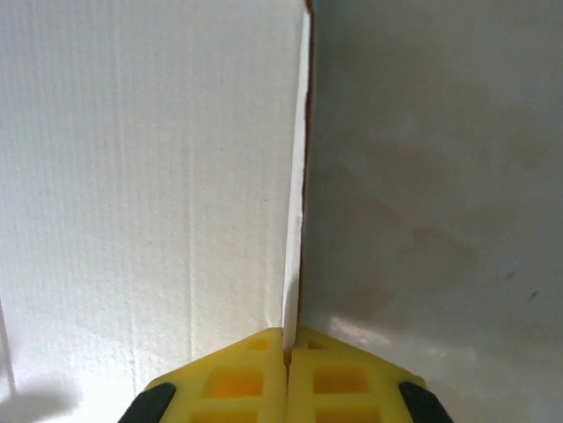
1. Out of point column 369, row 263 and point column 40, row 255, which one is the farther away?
point column 40, row 255
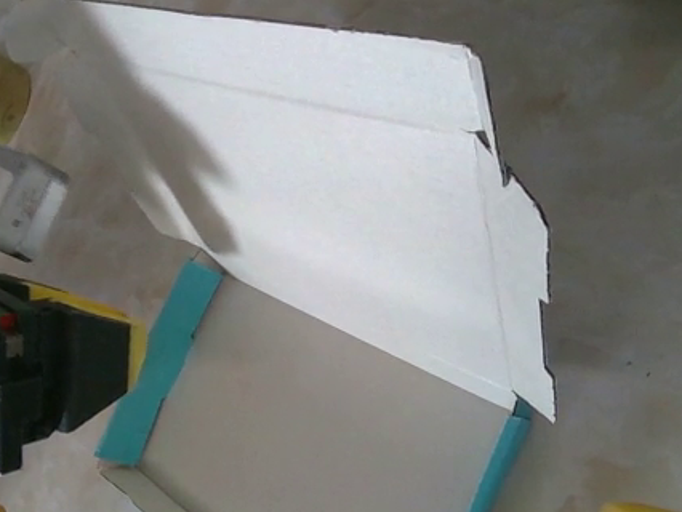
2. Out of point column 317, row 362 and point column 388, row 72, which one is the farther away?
point column 317, row 362
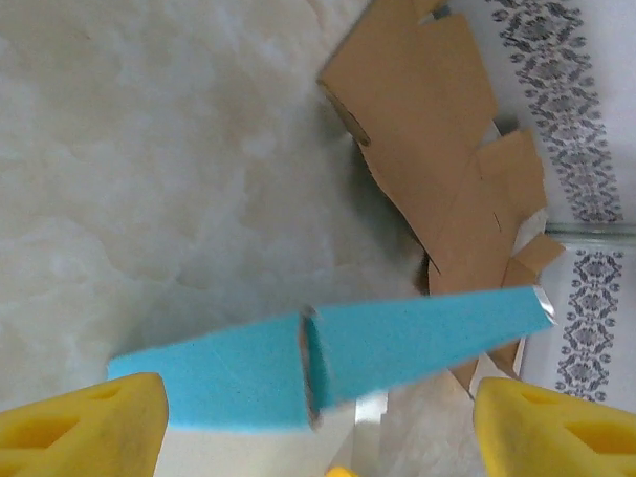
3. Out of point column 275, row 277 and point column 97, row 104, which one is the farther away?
point column 275, row 277
